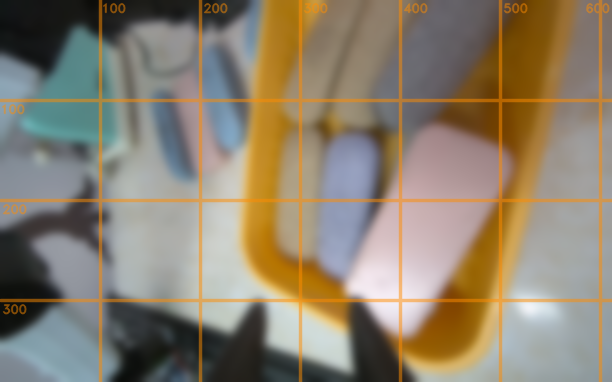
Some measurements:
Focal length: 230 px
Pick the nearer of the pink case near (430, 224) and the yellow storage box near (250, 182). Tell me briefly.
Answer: That's the pink case.
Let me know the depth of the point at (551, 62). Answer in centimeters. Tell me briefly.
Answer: Looks like 14.3 cm.
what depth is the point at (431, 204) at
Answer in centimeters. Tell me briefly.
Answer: Estimated at 18.7 cm.
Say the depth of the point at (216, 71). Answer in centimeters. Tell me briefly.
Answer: It's about 35.3 cm away.
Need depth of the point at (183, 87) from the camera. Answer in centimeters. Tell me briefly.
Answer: Its depth is about 40.6 cm.
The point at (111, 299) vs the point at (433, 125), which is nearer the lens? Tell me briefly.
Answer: The point at (433, 125) is closer.
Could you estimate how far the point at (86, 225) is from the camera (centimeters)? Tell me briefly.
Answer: 63.5 cm.
